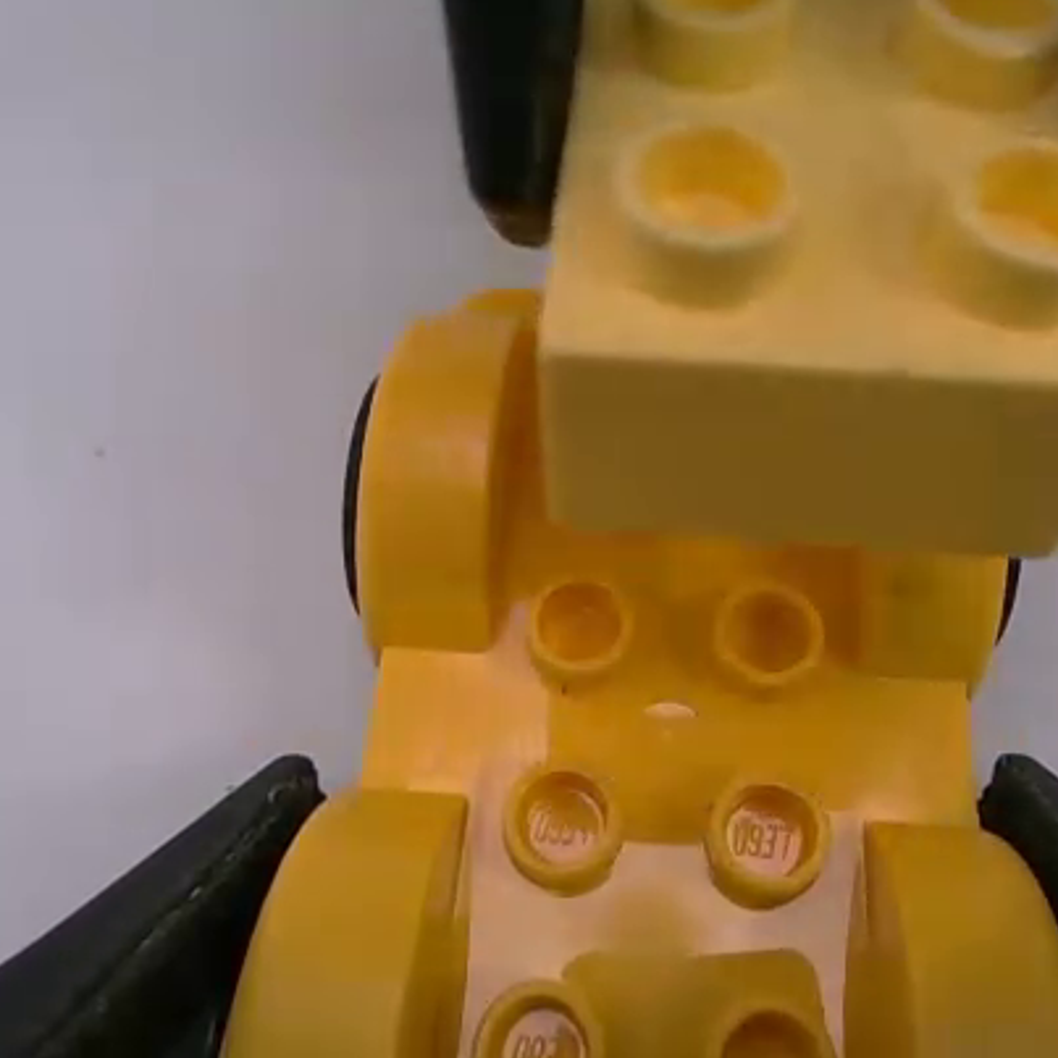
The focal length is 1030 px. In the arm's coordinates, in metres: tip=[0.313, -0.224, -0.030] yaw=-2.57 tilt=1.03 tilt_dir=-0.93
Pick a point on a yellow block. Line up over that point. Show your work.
Yellow block: pixel (857, 311)
Spot straight below the gripper: (642, 817)
Gap right in the image: about 0.018 m
Gap up in the image: about 0.012 m
Image right, in the arm's axes = (cos(yaw), sin(yaw)) = (cos(-2.57), sin(-2.57)) = (-0.841, -0.541)
Image up, in the arm's axes = (-sin(yaw), cos(yaw)) = (0.541, -0.841)
Move = gap right * image right + gap up * image up = 0.018 * (-0.841, -0.541) + 0.012 * (0.541, -0.841) = (-0.009, -0.020) m
Target = tip + move = (0.313, -0.224) + (-0.009, -0.020) = (0.304, -0.244) m
Length of the move = sqrt((-0.009)^2 + (-0.020)^2) = 0.022 m
Lined up already (within 0.02 m)? 0.022 >= 0.02, so no
